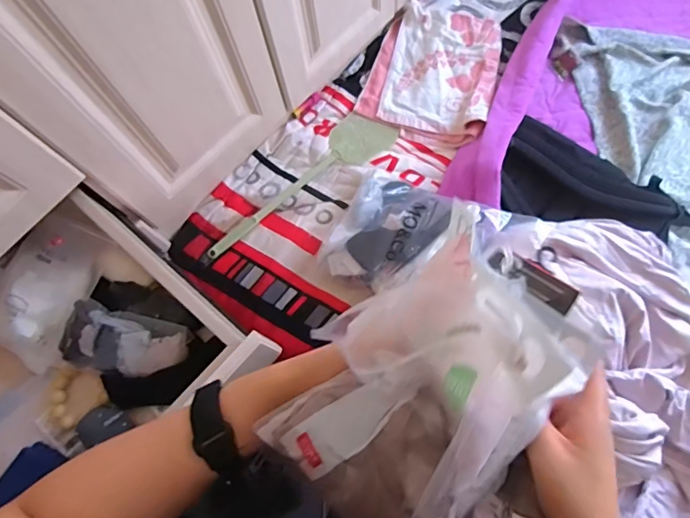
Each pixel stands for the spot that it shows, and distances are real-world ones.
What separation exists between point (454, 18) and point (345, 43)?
0.961 ft

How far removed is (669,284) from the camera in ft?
2.523

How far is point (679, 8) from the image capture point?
3.506 ft

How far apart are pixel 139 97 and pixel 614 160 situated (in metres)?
0.954

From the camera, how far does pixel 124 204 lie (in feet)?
2.697

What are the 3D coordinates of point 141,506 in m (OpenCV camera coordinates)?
(-0.137, 0.171, 0.347)

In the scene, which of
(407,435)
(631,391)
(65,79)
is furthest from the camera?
(631,391)

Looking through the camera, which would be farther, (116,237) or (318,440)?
(116,237)

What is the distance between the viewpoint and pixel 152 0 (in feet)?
2.047

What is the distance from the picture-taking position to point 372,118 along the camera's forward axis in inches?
40.62

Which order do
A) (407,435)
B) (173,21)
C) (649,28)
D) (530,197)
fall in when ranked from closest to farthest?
(407,435), (173,21), (530,197), (649,28)

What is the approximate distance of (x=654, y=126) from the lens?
988mm

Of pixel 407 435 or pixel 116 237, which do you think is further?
pixel 116 237

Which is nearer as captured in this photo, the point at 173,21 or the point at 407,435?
the point at 407,435

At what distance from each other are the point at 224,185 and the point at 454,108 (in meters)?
0.537

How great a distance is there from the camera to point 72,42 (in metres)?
0.585

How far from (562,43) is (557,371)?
1086mm

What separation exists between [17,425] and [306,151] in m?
0.680

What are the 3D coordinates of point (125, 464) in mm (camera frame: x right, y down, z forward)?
(-152, 144, 353)

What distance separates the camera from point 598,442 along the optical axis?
302 millimetres

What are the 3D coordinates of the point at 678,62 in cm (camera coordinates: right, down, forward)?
(80.5, -47.3, 101.3)

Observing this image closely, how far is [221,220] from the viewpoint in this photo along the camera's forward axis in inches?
38.99

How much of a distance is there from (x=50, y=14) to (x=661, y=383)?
100.3cm
